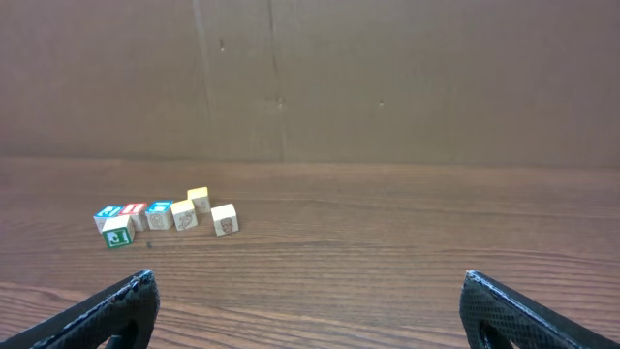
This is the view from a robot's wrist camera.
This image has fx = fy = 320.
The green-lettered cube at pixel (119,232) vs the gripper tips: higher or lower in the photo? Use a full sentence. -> In the photo, the green-lettered cube at pixel (119,232) appears higher than the gripper tips.
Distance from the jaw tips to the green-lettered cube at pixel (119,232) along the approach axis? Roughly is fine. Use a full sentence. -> The axial distance from the jaws to the green-lettered cube at pixel (119,232) is 27 cm.
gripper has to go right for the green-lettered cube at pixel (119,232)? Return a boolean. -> false
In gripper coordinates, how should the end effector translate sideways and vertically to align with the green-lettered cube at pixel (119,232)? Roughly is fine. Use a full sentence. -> Aligning the claw with the green-lettered cube at pixel (119,232) in the tool frame takes 25 cm left and 17 cm down.
